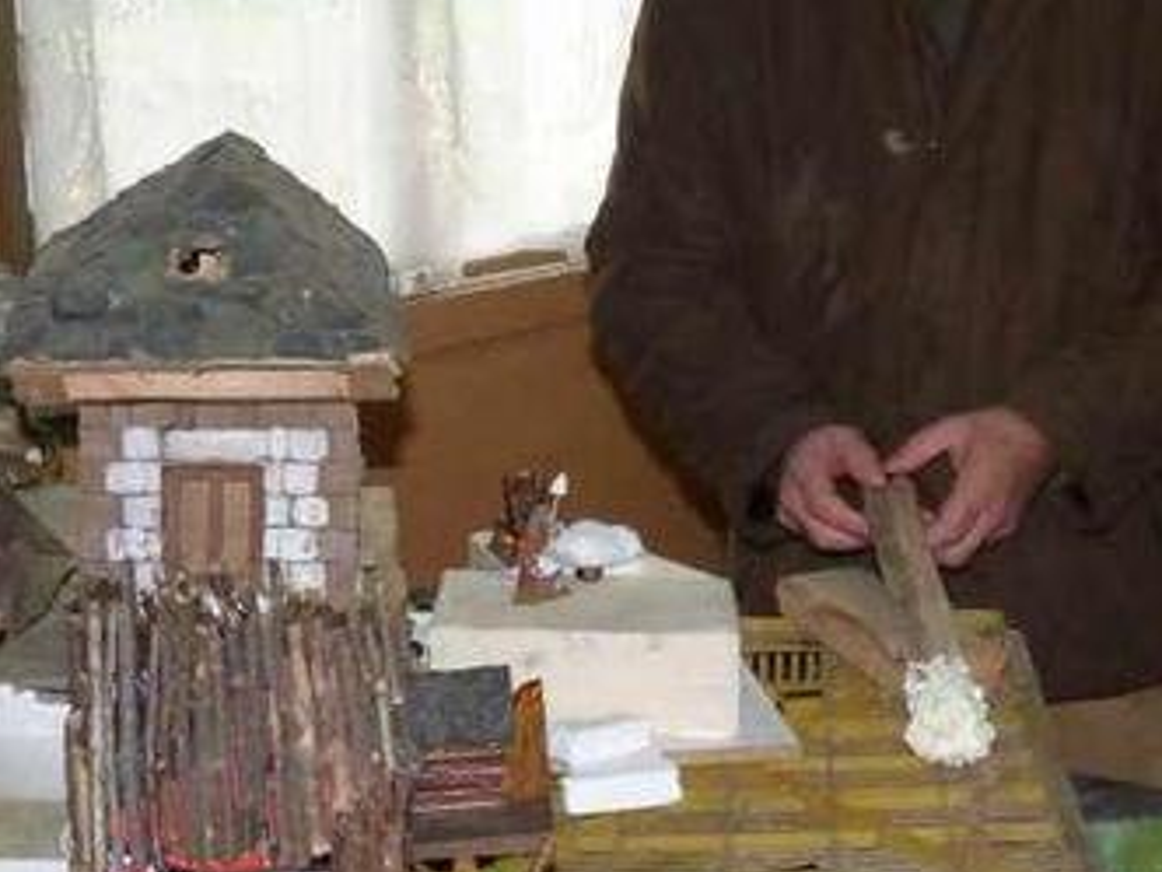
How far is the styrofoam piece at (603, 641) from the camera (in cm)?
234.2
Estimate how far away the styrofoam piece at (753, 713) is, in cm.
229.7
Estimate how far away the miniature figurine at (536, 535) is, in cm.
248.8
